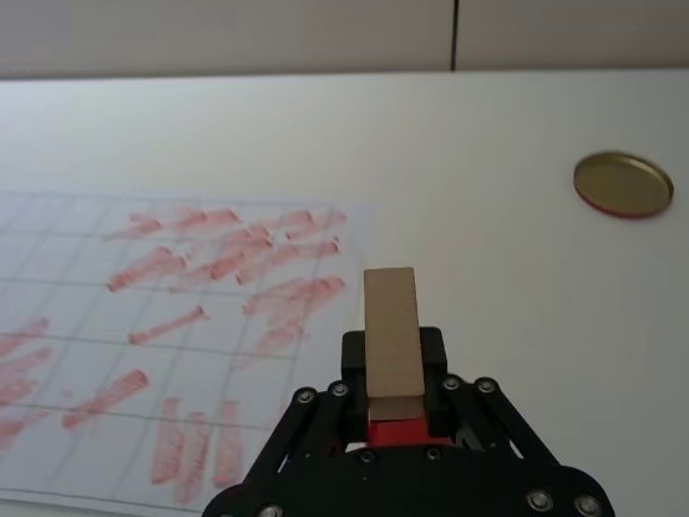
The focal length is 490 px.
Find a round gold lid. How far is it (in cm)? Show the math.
Position in the image: (624, 186)
Edges: (574, 184), (673, 184)
Size in the image = 673 - 574 = 99 px
Physical size ≈ 6.7 cm
Distance from the camera = focal length * physical size / size in the image = 490 * 6.7 / 99 = 33.2 cm
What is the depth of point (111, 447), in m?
0.25
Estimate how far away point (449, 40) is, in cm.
44.4
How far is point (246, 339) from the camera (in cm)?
28.5
